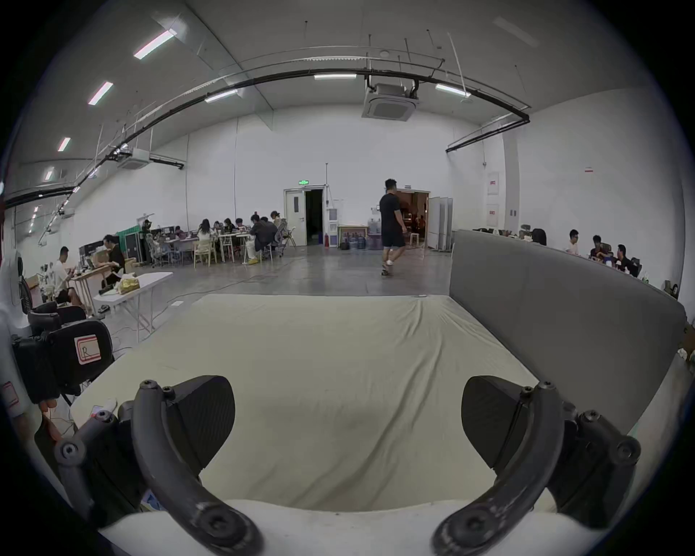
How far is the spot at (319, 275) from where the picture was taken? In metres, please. 3.866
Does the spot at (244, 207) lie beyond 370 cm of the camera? yes
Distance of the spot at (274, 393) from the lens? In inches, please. 24.3
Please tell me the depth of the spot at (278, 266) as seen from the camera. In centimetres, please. 454.9
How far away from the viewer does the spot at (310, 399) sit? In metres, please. 0.602
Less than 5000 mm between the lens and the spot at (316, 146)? no
